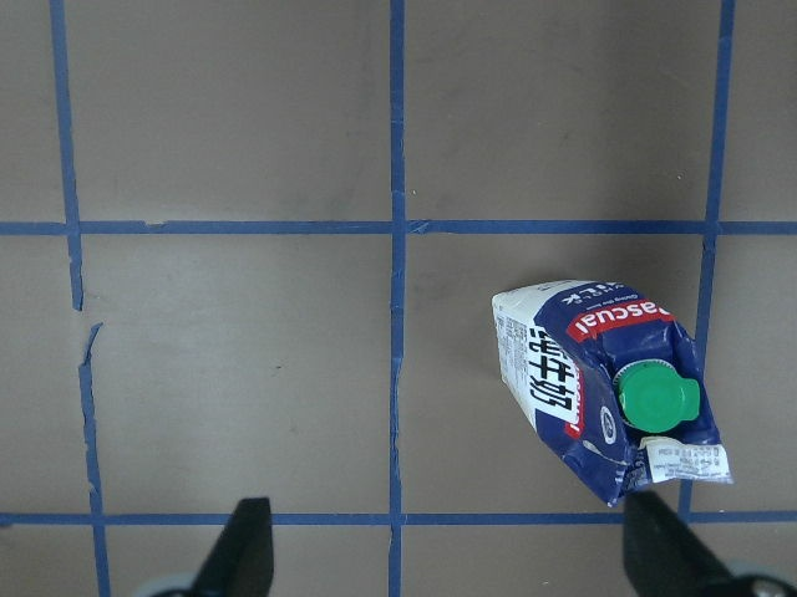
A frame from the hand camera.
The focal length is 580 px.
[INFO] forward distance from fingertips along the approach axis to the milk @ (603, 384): 11 centimeters
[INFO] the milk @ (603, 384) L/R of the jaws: Right
